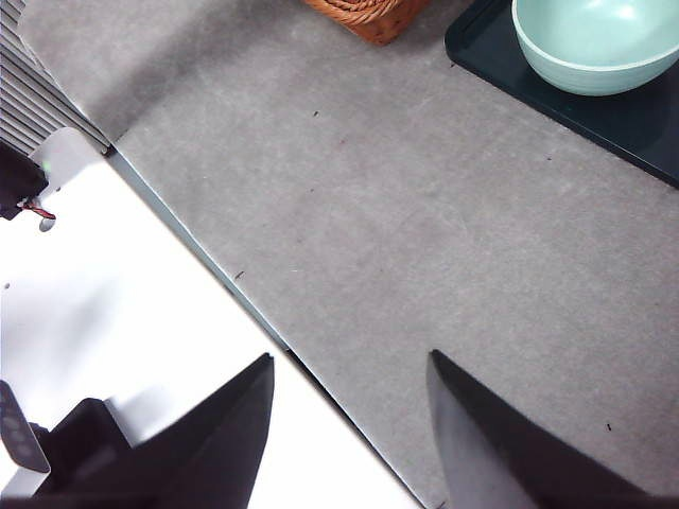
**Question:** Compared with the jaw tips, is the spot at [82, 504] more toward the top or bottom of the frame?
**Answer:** bottom

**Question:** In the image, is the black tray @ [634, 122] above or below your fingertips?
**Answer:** above

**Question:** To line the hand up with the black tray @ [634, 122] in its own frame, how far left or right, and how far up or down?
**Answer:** 19.8cm right, 3.6cm up

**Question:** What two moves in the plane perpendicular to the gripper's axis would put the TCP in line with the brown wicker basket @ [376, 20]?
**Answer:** 2.2cm right, 10.7cm up

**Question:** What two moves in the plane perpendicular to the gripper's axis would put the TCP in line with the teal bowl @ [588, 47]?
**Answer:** 18.3cm right, 8.6cm up

